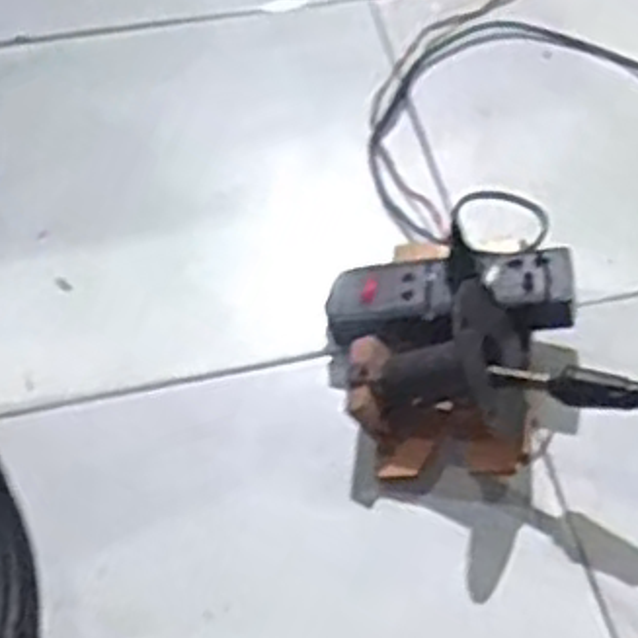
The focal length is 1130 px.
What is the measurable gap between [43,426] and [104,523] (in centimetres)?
8.5

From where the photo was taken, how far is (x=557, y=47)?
3.273 ft

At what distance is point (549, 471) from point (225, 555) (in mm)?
220

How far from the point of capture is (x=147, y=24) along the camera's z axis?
1.053 meters

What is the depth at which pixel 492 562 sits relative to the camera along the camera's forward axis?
0.707 meters

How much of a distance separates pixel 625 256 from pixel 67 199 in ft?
1.412

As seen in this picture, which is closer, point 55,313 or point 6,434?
point 6,434

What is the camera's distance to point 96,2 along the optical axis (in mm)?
1065

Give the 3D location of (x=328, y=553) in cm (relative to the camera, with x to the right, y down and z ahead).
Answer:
(0.6, 15.2, 72.6)

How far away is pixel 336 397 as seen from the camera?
2.584 feet

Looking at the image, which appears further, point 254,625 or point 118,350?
point 118,350

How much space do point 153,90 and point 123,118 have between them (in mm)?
38

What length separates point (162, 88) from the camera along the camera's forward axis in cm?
97.5

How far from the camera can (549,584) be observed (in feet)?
2.285

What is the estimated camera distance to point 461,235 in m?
0.821

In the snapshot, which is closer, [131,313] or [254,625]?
[254,625]

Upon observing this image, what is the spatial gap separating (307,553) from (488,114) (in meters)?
0.421

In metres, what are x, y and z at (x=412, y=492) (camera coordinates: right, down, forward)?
(0.062, 0.115, 0.735)

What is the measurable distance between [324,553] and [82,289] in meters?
0.281

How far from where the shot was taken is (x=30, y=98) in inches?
38.53

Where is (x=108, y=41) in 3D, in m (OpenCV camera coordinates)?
(-0.178, -0.237, 1.016)
